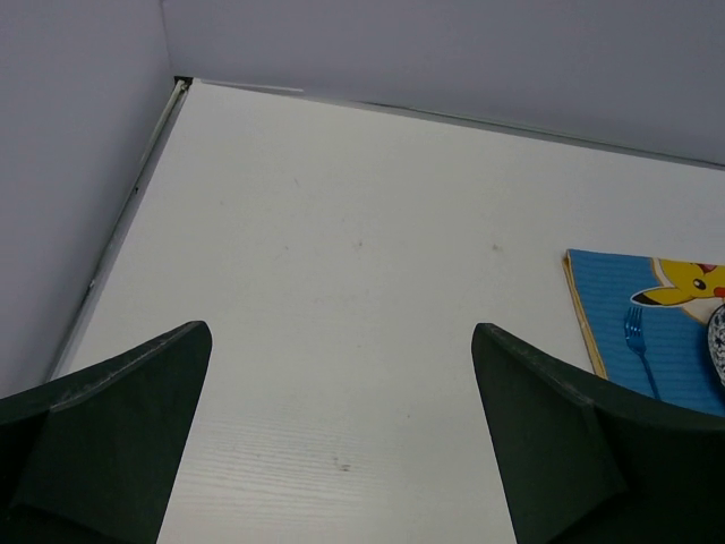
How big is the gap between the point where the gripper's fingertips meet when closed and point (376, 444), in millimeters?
333

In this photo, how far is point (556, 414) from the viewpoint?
0.288 feet

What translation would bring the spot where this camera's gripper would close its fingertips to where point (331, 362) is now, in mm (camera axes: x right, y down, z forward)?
(-24, 74, 337)

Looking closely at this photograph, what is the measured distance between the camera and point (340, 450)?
17.22 inches

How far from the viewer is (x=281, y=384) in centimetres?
46.5

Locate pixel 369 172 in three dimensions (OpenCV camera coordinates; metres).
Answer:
(0.017, -0.156, 0.653)

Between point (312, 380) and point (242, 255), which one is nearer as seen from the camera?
point (312, 380)

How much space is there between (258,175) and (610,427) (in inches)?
23.72

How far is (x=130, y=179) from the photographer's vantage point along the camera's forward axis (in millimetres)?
586

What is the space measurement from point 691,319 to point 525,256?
0.773 feet

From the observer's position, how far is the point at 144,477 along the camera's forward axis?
0.104 metres

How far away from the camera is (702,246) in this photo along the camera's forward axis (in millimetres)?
672

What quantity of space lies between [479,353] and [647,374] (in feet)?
1.663

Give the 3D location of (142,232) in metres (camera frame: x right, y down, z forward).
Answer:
(-0.264, -0.057, 0.540)

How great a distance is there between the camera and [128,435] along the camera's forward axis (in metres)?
0.097

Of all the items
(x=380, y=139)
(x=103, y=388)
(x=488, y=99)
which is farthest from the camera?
(x=488, y=99)

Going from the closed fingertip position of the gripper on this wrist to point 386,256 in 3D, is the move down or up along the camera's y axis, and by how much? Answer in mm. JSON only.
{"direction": "up", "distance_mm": 46}

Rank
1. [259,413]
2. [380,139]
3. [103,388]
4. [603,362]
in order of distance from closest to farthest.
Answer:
1. [103,388]
2. [259,413]
3. [603,362]
4. [380,139]

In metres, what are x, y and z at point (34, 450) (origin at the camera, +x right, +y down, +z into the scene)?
(-0.051, 0.027, 0.069)

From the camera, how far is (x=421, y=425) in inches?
18.21

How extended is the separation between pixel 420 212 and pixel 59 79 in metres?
0.442

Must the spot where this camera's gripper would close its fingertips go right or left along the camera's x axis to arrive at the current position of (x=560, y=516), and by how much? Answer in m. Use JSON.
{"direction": "right", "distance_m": 0.045}

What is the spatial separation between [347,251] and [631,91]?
1.836 feet

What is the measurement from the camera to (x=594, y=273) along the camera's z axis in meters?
0.606

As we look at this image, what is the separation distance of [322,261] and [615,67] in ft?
1.844

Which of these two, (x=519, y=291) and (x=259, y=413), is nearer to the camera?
(x=259, y=413)

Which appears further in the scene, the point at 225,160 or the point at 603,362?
the point at 225,160
